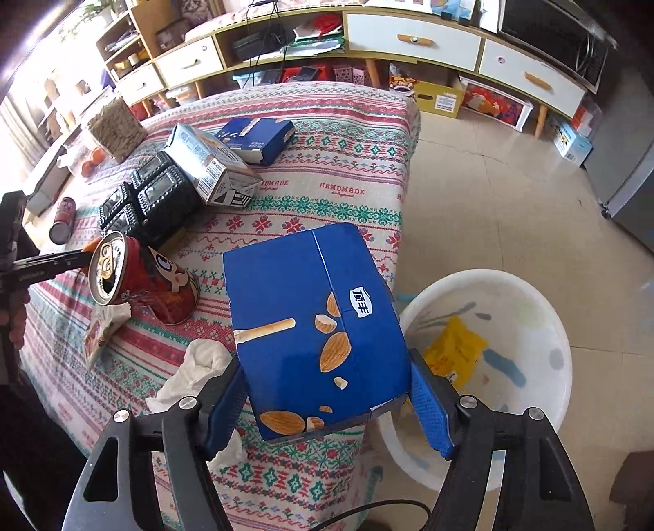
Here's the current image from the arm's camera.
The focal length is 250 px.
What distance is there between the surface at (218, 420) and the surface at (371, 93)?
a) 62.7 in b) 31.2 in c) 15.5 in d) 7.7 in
c
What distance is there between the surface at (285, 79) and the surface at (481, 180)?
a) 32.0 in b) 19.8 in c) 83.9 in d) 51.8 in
a
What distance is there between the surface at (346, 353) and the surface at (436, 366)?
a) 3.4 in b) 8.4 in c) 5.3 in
b
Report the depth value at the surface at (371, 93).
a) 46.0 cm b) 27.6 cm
b
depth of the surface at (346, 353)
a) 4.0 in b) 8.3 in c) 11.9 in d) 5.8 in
a
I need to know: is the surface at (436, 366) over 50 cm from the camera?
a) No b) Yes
a
